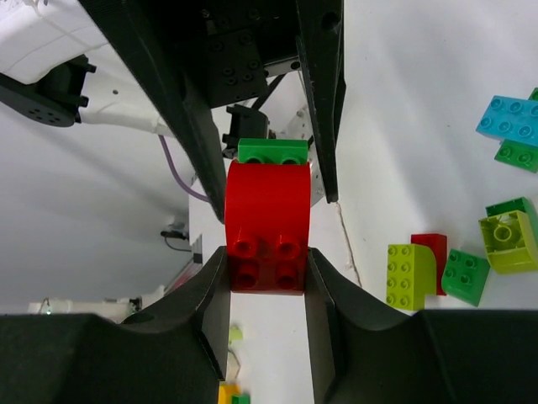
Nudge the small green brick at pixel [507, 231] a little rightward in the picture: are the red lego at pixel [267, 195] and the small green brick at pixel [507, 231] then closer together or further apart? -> further apart
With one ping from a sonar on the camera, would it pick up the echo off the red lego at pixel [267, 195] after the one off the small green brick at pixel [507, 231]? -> no
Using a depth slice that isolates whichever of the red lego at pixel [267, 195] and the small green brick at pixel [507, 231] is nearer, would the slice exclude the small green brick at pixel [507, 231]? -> yes
